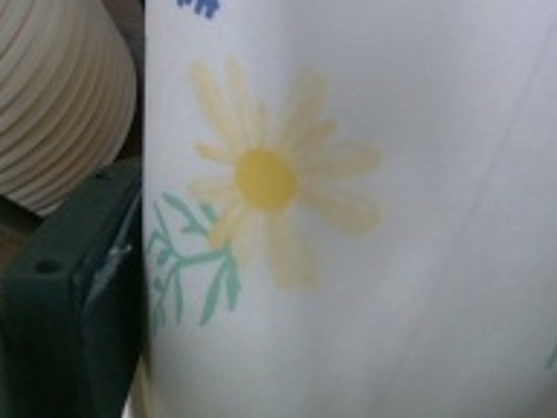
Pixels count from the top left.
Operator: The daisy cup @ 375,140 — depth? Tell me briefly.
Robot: Close to 4.7 cm.
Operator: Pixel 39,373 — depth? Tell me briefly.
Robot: Close to 6.5 cm.
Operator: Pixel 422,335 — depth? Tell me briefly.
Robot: Close to 5.3 cm.
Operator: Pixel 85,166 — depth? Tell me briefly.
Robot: Close to 15.9 cm.
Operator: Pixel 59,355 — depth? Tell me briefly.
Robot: Close to 6.4 cm.
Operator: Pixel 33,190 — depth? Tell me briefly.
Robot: Close to 15.0 cm.
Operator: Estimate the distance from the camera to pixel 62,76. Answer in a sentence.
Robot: Its depth is about 13.2 cm.
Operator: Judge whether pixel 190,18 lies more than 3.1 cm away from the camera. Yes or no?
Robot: yes
